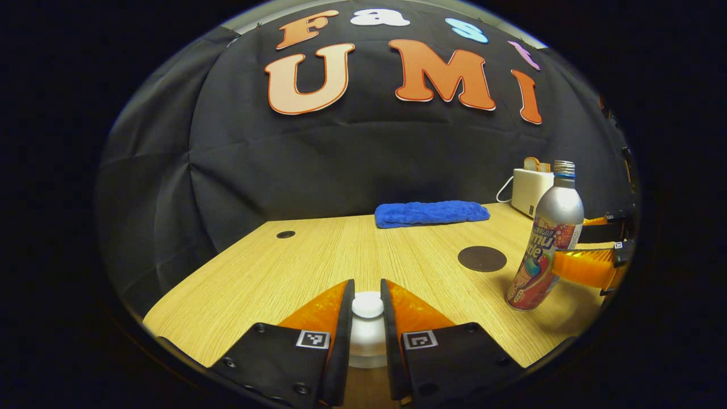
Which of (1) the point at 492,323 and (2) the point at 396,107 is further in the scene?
(2) the point at 396,107

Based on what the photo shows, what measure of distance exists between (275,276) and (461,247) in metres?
0.374

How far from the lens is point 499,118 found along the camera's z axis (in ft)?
1.410

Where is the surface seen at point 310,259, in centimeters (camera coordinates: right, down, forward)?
(-11.2, 12.2, 35.5)

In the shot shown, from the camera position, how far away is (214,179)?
489 millimetres

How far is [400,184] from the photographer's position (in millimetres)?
580

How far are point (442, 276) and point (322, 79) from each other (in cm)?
68.1

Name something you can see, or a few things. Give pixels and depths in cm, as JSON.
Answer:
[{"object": "teacup lid", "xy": [367, 305], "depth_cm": 11.0}, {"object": "counter", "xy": [318, 255], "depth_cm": 36.9}, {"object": "dark round coaster", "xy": [482, 258], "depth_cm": 27.6}]

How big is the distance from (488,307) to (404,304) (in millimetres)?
162

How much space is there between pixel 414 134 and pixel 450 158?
0.146m

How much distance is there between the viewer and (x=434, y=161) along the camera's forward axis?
1.758 ft

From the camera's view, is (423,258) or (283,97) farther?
(283,97)

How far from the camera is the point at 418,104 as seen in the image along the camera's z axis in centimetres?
45.9

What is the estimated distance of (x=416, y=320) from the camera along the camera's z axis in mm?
85

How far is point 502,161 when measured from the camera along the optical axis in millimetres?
502

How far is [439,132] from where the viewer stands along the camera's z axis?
19.43 inches

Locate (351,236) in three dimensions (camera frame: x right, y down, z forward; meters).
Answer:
(-0.031, 0.085, 0.468)
